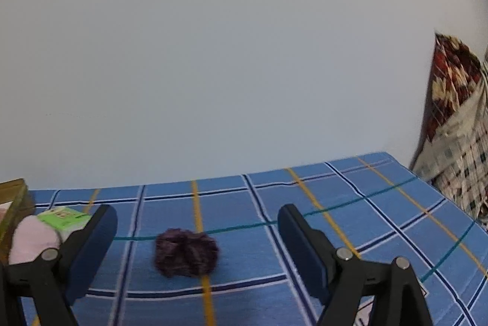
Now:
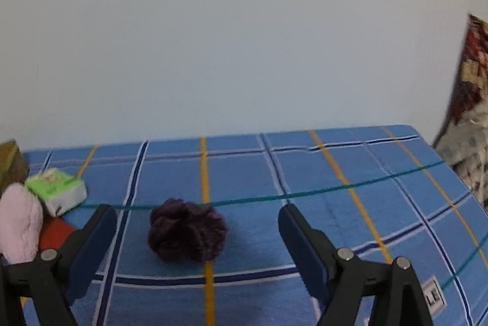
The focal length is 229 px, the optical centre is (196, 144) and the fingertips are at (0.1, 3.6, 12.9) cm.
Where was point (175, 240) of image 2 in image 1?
[177, 259]
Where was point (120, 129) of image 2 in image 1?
[121, 174]
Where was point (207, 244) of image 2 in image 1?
[203, 260]
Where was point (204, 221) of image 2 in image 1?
[200, 242]
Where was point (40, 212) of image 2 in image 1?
[56, 240]
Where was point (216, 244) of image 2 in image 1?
[211, 261]
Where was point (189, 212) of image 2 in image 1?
[187, 237]
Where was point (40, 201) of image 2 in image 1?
[56, 232]
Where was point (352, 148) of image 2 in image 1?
[326, 178]
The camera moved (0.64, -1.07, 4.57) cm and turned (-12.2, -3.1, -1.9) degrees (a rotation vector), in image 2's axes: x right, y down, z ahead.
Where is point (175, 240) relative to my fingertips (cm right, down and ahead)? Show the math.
Same point in image 1: (177, 259)
Lens distortion: too large to triangulate
Depth by eye: about 15.9 cm
Right of the camera: about -1.5 cm
Down from the camera: about 7.1 cm
Offset = (right, down, depth) - fingertips = (-1.5, 7.1, 15.9) - (0.1, 3.6, 12.9) = (-1.6, 3.5, 3.0) cm
Would the fingertips close on that exact spot? no
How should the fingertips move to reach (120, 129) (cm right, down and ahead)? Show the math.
Same point in image 1: (121, 174)
Lens distortion: too large to triangulate
Depth by eye: about 31.2 cm
Right of the camera: about -10.8 cm
Down from the camera: about -2.1 cm
Offset = (right, down, depth) - fingertips = (-10.8, -2.1, 31.2) - (0.1, 3.6, 12.9) = (-10.9, -5.7, 18.3) cm
Would the fingertips close on that exact spot? no
